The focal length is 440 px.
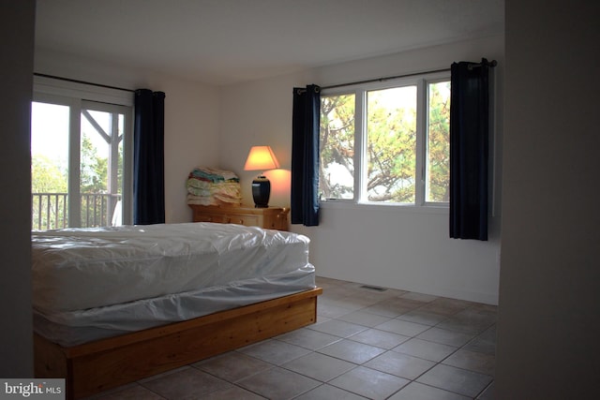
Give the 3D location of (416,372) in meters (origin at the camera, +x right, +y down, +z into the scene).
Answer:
(0.67, 0.99, 2.51)

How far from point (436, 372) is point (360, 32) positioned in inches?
115

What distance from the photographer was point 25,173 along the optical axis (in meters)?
0.99

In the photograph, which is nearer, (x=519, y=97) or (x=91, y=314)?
(x=519, y=97)

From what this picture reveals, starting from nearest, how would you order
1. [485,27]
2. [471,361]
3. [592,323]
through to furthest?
[592,323] → [471,361] → [485,27]

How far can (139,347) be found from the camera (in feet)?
7.50

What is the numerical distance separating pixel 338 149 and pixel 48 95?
317cm

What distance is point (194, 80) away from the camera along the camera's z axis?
5.85 m

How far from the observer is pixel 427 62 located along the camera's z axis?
14.3 feet

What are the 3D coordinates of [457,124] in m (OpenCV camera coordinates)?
(1.44, -0.69, 4.01)

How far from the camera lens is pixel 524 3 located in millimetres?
1544

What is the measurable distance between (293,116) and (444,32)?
189 centimetres

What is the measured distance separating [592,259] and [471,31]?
308cm

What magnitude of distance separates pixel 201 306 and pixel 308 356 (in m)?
0.74

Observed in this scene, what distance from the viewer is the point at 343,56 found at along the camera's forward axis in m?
4.77

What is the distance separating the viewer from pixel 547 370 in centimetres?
152

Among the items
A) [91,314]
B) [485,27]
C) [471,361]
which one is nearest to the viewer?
[91,314]

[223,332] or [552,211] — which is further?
[223,332]

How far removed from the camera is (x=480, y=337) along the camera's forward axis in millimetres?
3113

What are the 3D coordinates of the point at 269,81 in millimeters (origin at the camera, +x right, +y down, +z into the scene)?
(-391, -1527, 5641)

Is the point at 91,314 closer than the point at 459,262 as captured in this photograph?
Yes

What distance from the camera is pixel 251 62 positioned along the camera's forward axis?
4.99 m

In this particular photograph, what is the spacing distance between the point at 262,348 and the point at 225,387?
0.60 meters
